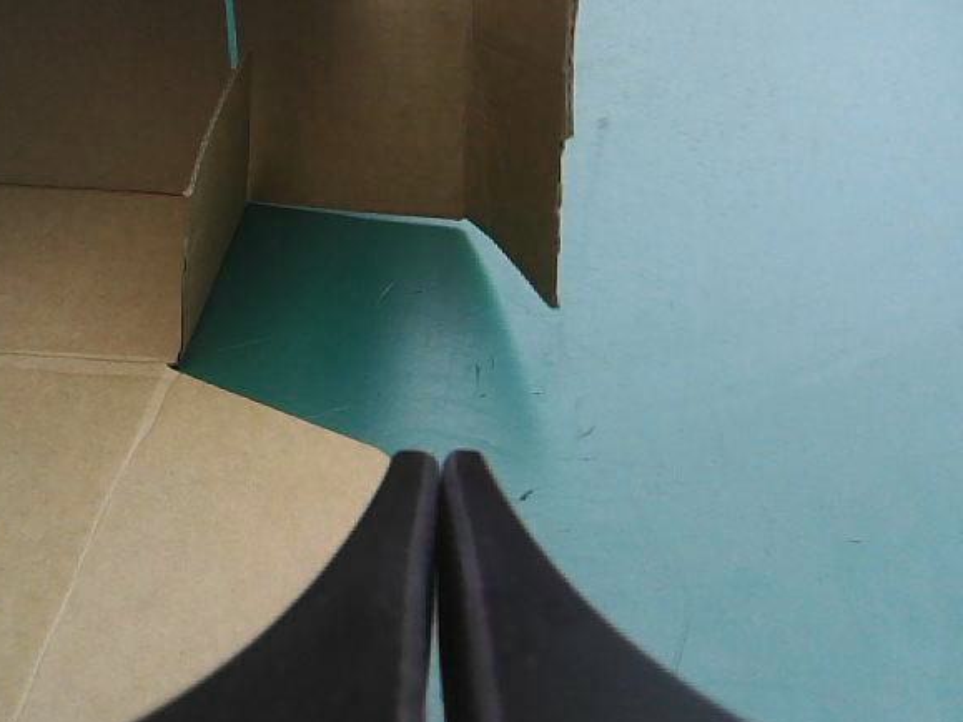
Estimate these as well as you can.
1. Would a move to the left bring the gripper in line with the box seen at [110, 516]?
Yes
2. How far in front of the tool tip does the box seen at [110, 516] sit along the approach axis, ignoring sideways offset, in cm? Leave out the unit.
12.7
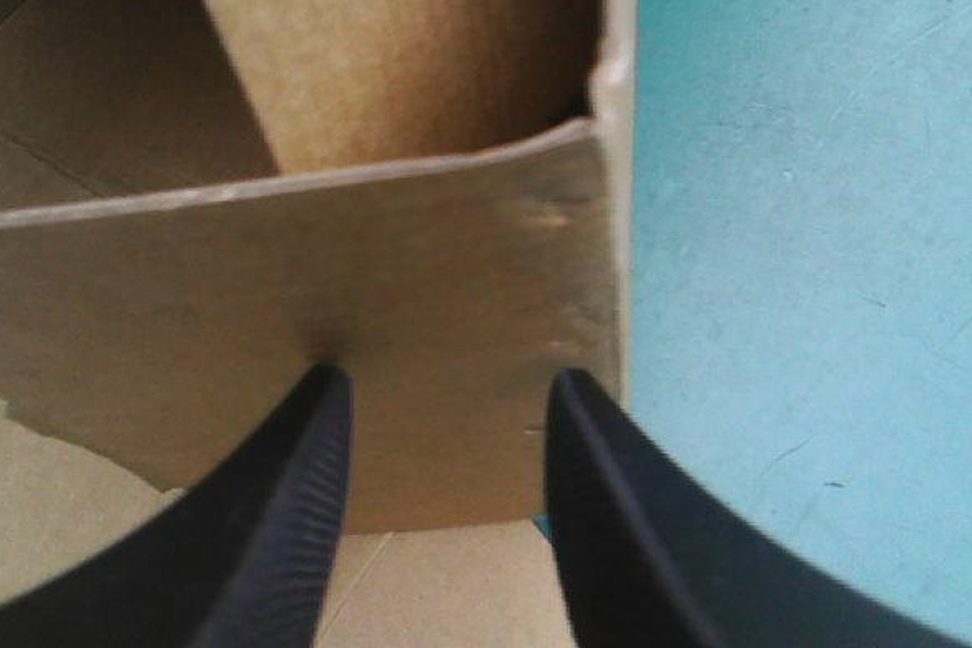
3. Would a move to the left bring the gripper in line with the box seen at [246, 132]?
Yes
4. How far in front of the tool tip does the box seen at [246, 132] sit along the approach axis, ignoring sideways offset, in cm? Leave out the unit.
19.2
